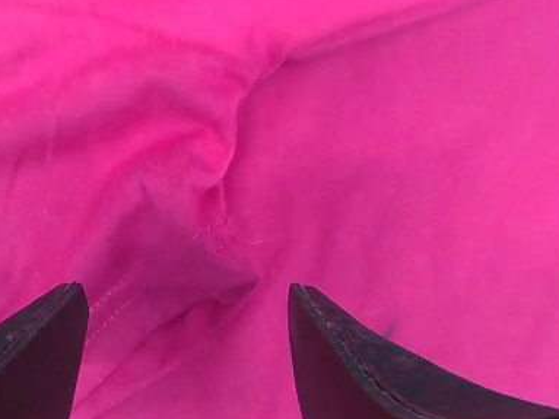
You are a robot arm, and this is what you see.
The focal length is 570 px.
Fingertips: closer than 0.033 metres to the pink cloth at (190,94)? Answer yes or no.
No.

